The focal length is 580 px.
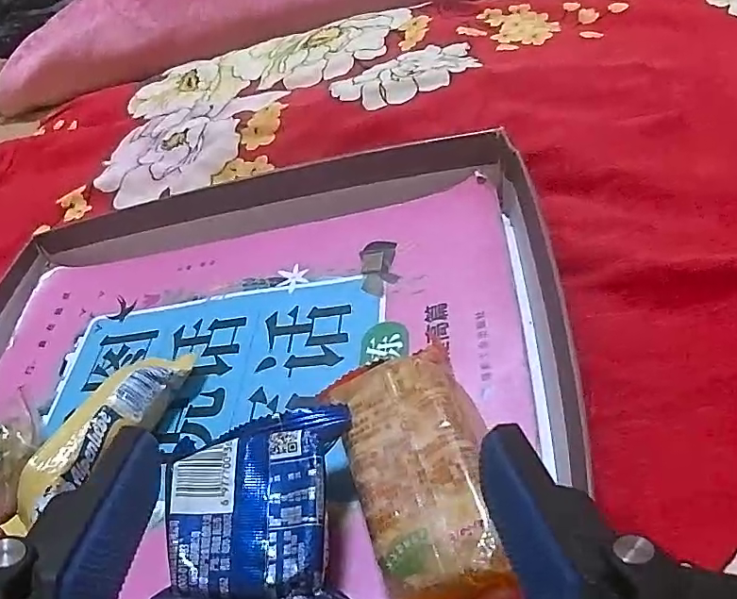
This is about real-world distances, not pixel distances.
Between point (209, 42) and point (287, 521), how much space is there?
0.585 metres

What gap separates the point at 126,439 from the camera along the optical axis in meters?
0.104

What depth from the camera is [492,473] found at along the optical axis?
0.110 m

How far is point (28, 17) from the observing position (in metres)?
1.762

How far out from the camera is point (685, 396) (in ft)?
0.577

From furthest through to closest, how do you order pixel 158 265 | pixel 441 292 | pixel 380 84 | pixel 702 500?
pixel 380 84 → pixel 158 265 → pixel 441 292 → pixel 702 500

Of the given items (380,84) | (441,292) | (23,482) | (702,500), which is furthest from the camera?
(380,84)

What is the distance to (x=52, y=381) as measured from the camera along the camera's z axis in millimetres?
274

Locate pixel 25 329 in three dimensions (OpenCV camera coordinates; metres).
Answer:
(-0.208, 0.020, 0.309)

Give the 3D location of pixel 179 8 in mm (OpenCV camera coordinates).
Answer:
(-224, -354, 612)

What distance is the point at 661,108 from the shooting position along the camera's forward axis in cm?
28.2

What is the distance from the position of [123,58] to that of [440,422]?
657mm

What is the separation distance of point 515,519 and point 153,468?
71mm

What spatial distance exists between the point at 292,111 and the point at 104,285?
0.175m

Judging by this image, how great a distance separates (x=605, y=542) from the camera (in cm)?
7.9

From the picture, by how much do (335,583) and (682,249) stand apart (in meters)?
0.180

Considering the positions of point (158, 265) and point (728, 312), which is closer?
point (728, 312)

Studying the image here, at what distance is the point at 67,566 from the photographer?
7.0 cm

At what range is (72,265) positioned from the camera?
341 millimetres

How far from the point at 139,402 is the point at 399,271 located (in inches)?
5.03

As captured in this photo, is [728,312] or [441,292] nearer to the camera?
[728,312]

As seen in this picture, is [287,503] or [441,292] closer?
[287,503]

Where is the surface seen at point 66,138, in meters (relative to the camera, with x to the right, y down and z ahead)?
(-0.311, -0.167, 0.526)
